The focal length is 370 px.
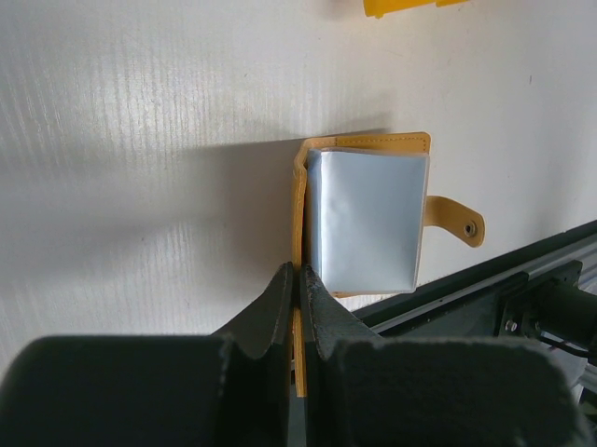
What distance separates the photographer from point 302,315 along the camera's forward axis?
0.308 ft

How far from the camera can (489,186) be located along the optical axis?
318 millimetres

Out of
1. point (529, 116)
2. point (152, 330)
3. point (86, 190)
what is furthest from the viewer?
point (529, 116)

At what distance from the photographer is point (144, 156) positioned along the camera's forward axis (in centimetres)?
16.1

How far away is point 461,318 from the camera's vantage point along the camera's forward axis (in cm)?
34.9

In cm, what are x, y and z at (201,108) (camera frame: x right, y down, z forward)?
(-4.2, -5.4, 16.8)

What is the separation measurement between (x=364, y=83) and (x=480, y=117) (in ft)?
0.415

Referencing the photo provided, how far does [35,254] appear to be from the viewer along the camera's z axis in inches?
5.89

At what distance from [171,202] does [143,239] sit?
0.071 ft

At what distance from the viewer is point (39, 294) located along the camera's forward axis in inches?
6.10

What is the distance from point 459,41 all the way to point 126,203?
236 mm

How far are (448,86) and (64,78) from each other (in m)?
0.229

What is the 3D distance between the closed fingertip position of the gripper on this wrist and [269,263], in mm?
66

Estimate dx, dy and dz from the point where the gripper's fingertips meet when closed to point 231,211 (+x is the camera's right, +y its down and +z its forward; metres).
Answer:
(-0.030, -0.025, 0.042)

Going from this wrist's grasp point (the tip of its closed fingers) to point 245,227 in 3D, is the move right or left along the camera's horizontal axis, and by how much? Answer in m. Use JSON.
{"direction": "left", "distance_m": 0.024}

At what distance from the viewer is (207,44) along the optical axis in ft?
0.528

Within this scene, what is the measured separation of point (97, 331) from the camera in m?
0.173

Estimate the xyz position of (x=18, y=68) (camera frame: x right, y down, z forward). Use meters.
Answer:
(-0.096, -0.056, 0.129)

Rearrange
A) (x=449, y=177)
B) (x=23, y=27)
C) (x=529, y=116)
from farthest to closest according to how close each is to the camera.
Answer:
(x=529, y=116), (x=449, y=177), (x=23, y=27)

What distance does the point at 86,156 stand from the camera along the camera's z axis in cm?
14.9

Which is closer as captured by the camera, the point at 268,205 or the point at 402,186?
the point at 402,186

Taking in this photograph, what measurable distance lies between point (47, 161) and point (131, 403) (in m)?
0.144

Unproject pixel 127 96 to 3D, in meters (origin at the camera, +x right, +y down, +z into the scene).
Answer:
(-0.068, -0.054, 0.150)

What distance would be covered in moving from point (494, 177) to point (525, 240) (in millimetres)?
117

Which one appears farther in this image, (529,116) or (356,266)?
(529,116)

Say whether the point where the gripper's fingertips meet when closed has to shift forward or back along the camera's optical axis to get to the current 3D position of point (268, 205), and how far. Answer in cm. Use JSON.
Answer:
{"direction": "forward", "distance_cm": 5.3}

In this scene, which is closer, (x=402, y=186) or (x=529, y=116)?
(x=402, y=186)
